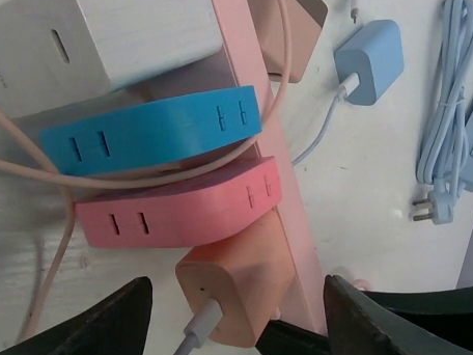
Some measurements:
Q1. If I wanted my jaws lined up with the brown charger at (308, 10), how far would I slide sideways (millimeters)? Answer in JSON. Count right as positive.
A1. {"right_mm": 34}

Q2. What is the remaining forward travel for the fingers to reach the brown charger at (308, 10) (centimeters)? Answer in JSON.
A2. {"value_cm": 13.4}

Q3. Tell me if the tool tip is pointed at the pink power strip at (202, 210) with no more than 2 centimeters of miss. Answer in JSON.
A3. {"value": false}

